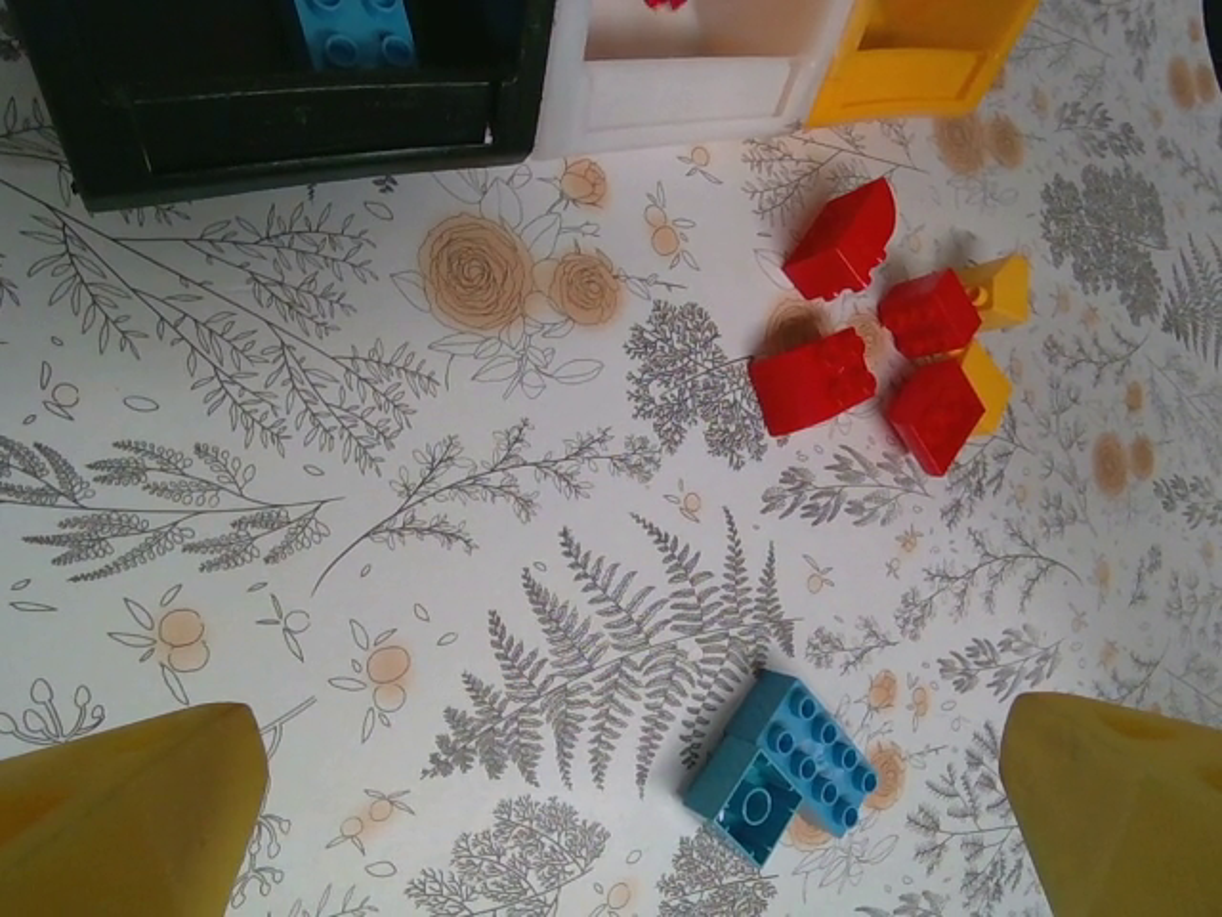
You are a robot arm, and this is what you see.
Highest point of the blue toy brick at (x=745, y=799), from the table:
2.3 centimetres.
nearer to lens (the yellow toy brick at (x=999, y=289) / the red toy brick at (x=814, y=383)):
The red toy brick.
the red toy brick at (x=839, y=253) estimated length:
5.7 centimetres.
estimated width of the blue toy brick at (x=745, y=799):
3.6 centimetres.
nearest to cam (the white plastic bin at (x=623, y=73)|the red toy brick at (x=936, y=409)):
The white plastic bin.
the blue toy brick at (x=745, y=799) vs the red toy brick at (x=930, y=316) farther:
The red toy brick.
